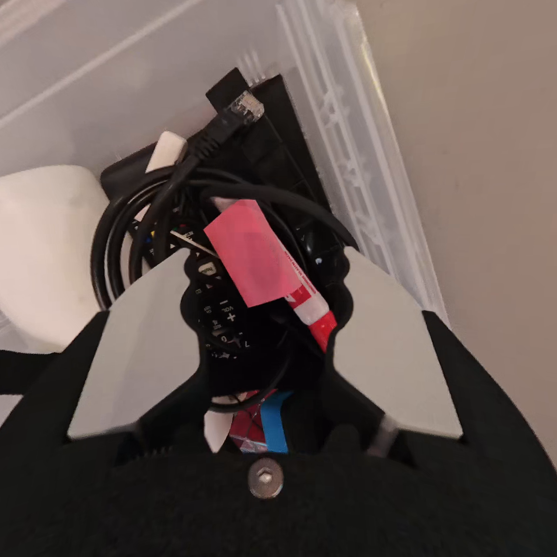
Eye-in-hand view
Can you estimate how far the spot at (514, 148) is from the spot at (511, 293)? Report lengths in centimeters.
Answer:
Around 9.1cm.
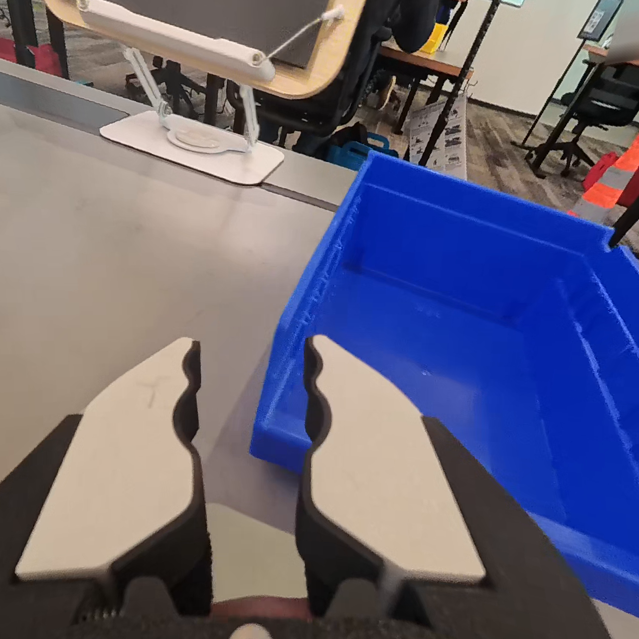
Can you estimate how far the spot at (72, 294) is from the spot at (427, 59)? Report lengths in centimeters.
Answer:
Around 217.2cm.
